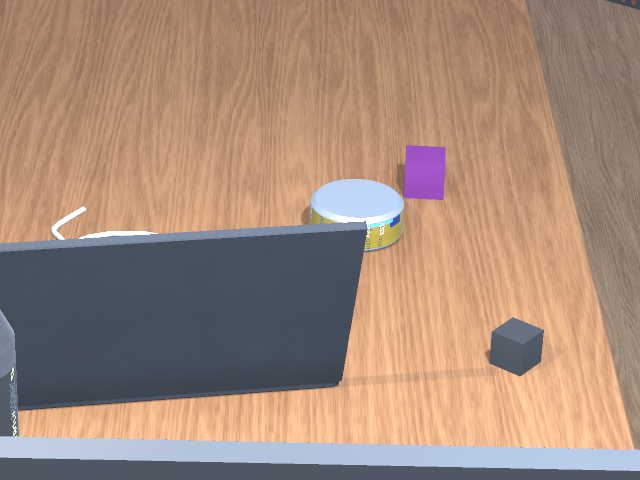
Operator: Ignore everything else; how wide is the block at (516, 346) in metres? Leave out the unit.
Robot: 0.05
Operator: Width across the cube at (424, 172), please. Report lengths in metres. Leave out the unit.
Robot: 0.04
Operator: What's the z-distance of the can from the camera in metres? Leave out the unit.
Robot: 1.94
